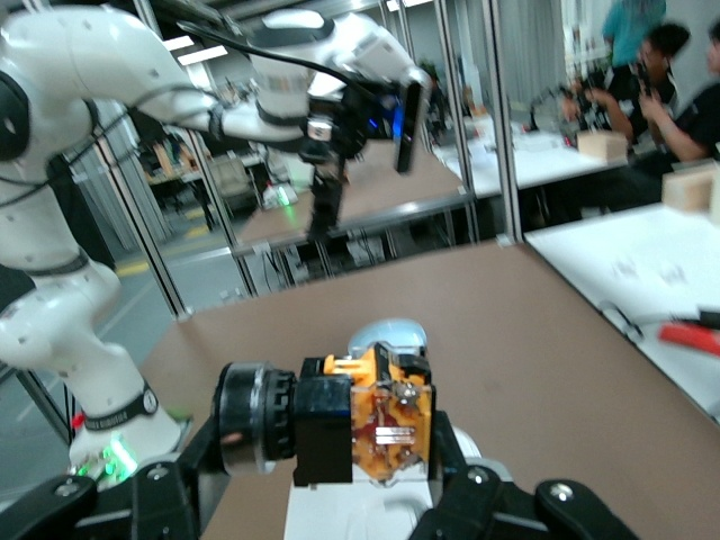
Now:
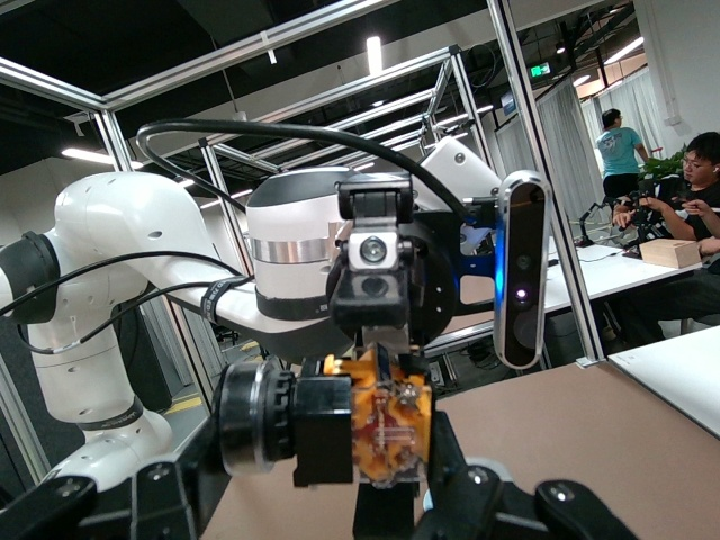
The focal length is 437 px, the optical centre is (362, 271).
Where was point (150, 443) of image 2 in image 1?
[100, 290]
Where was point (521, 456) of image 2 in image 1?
[435, 315]
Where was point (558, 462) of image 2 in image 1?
[464, 320]
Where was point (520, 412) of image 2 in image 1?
[441, 280]
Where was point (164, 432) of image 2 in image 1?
[113, 282]
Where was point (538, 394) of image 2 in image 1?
[459, 266]
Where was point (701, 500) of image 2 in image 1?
[562, 346]
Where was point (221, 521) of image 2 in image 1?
[170, 363]
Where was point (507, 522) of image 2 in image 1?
on the gripper
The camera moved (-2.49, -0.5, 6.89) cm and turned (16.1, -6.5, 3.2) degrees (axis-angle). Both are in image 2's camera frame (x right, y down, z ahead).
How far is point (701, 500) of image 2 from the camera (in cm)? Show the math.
Same point in image 1: (562, 346)
Lens distortion: small
With the camera's turn undone = (562, 346) rotated by (-16.1, 6.5, -3.2) degrees = (657, 477)
Disparity in x = 657 - 701 = -44 px
Pixels from centre = 657 - 362 = 295 px
Depth = (focal length · move right - pixels from centre · move ahead) / disparity = (437 · (-2.49) - 295 · 6.89) / (-44) = (-1088.13 - 2032.55) / (-44) = -3120.68 / (-44) = 70.9 cm
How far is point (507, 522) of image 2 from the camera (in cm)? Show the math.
Same point in image 1: it moves with the camera, so can't triangulate
Estimated depth ≈ 10.3 cm
